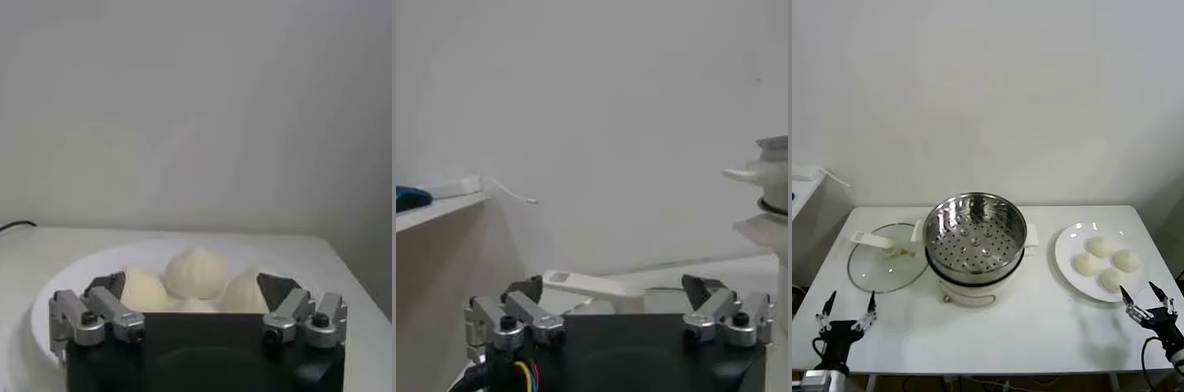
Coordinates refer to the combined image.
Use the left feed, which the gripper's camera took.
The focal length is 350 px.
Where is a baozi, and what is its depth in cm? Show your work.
Position in the image: (197, 271)
Endpoints: (164, 272), (227, 272)
Size in the image = 227 − 164 = 63 px
True size ≈ 7.9 cm
Depth = focal length × true size / size in the image = 350 × 7.9 / 63 = 43.9 cm
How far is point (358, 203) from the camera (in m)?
0.634
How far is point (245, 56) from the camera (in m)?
0.595
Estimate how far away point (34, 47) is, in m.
0.633
